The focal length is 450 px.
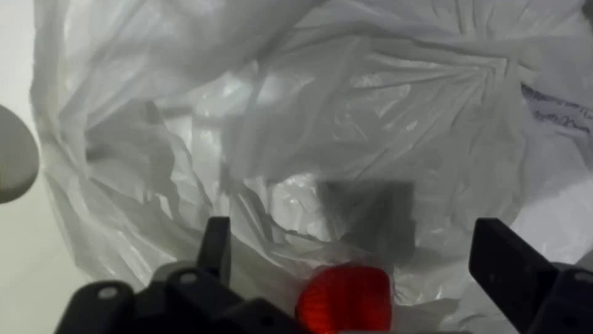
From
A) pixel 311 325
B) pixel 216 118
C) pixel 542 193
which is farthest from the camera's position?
pixel 542 193

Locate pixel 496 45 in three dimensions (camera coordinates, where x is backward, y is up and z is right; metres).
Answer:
(-0.192, 0.050, 0.082)

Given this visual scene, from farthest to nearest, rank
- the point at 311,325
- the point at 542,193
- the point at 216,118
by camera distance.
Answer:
the point at 542,193
the point at 311,325
the point at 216,118

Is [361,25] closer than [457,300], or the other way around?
[361,25]

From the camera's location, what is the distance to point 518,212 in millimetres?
231

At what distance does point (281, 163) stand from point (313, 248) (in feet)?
0.155

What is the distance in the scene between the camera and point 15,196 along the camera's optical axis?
0.693 ft

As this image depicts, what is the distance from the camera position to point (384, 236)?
9.03 inches

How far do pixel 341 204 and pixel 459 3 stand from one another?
0.334ft

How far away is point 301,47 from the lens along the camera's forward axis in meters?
0.189

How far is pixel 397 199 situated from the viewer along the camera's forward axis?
0.733 feet

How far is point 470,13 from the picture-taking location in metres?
0.193

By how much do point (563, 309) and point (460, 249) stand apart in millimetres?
140

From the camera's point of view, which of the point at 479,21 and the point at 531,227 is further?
the point at 531,227

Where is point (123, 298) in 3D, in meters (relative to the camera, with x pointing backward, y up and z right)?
(-0.102, -0.030, -0.040)

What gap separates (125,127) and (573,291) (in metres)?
0.157

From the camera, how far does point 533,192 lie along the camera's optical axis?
226 millimetres

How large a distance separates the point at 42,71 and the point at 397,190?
0.560 ft

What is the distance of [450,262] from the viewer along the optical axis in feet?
0.780

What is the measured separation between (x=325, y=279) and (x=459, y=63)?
11.3 cm

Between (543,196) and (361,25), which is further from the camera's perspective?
(543,196)

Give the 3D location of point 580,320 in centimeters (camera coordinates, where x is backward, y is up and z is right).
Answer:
(-9.5, -3.1, 5.7)

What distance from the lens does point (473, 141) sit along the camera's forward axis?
21.3 centimetres
